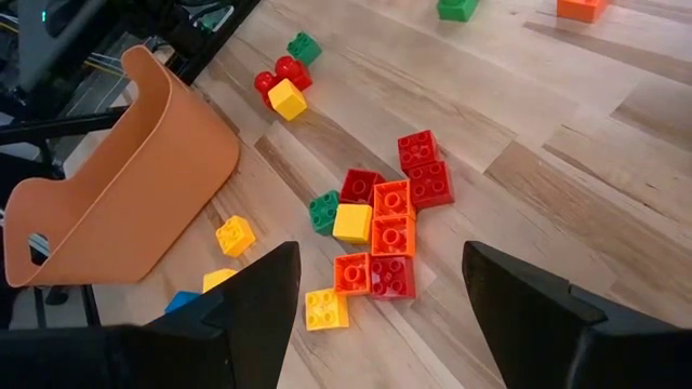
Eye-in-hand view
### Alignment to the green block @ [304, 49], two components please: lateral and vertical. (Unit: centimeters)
Translate 7.1 centimetres left and 7.3 centimetres up.

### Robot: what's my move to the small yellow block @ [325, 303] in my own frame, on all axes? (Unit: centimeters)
About 3.4 centimetres left, 13.4 centimetres down and 14.9 centimetres forward.

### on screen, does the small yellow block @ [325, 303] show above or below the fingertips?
The small yellow block @ [325, 303] appears below the fingertips in the shot.

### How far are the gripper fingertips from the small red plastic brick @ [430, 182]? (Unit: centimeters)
Distance is 19.5 centimetres.

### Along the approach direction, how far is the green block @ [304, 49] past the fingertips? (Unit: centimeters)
I'd say 37.2 centimetres.

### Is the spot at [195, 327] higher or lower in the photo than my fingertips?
The spot at [195, 327] is lower in the photo.

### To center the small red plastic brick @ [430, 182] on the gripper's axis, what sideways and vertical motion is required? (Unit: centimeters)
The alignment correction needed for the small red plastic brick @ [430, 182] in the gripper's own frame is 5.4 centimetres right and 3.8 centimetres down.

